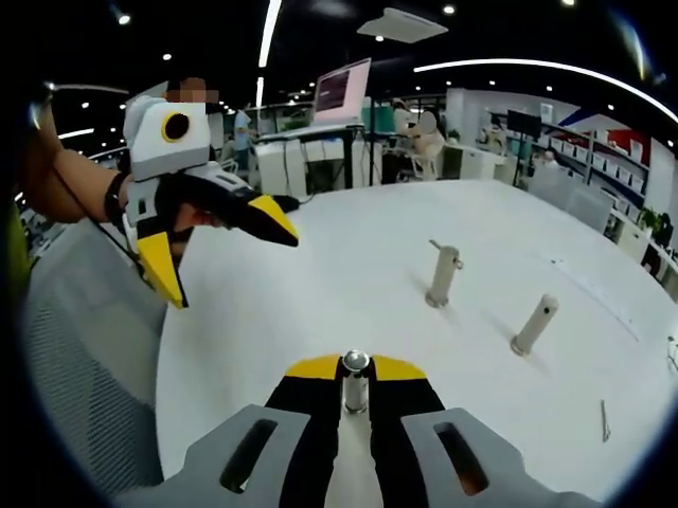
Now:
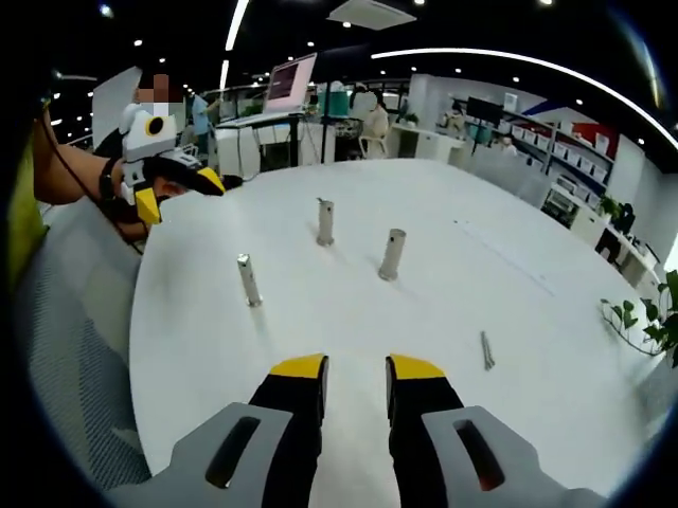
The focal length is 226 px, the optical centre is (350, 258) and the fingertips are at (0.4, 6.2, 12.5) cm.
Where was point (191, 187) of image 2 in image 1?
[235, 225]
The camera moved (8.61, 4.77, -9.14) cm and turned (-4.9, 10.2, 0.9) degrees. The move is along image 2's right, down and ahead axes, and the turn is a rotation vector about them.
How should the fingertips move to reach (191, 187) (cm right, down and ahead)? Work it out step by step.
Match in image 1: (235, 225)
Lens distortion: too large to triangulate
Depth by eye ≈ 21.1 cm
Right of the camera ≈ -19.1 cm
Down from the camera ≈ -8.5 cm
From the fingertips = (right, down, depth) - fingertips = (-19.1, -8.5, 21.1) - (0.4, 6.2, 12.5) = (-19.5, -14.7, 8.6) cm
Between the fingers? no
